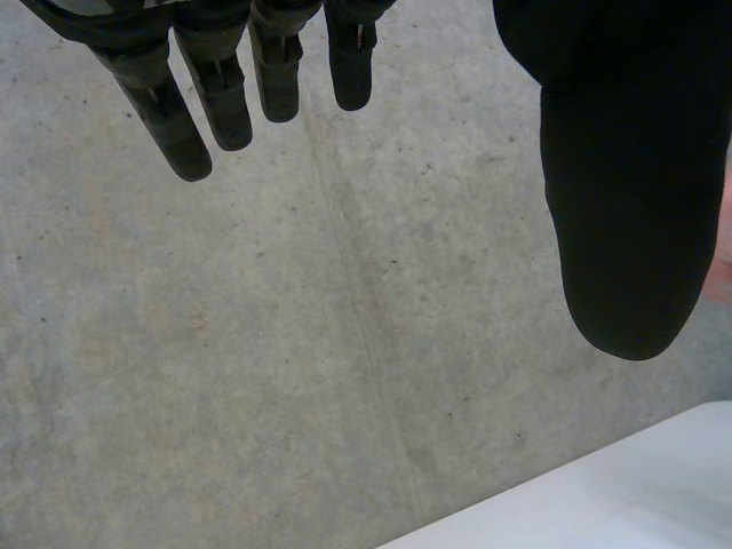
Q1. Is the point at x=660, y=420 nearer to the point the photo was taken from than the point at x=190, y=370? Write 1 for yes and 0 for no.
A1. 0

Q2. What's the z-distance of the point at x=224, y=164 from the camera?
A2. 70.5 centimetres

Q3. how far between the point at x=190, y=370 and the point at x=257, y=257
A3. 19.5 centimetres

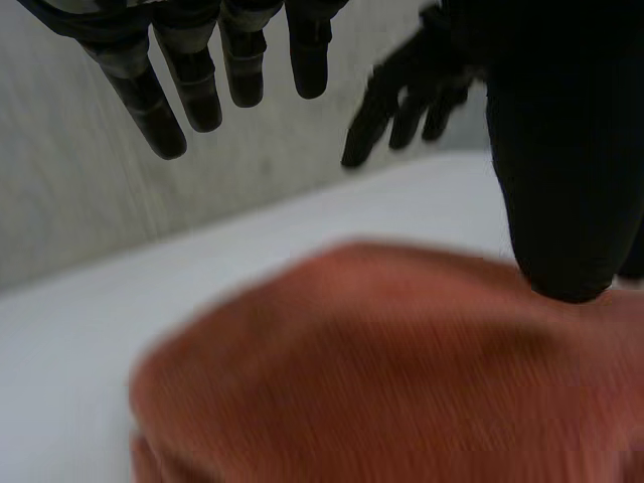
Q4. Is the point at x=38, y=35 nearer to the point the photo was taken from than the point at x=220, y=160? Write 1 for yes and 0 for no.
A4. 1

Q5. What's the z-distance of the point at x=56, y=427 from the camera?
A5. 25.6 centimetres

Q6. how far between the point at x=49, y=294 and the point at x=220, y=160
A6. 31.4 centimetres

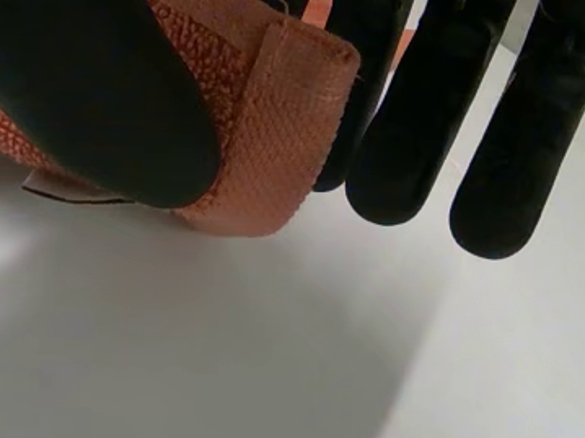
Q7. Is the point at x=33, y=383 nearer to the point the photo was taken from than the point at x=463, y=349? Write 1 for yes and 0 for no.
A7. 1

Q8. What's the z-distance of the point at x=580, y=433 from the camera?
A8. 19.3 centimetres

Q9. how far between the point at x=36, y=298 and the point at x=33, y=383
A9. 2.0 centimetres

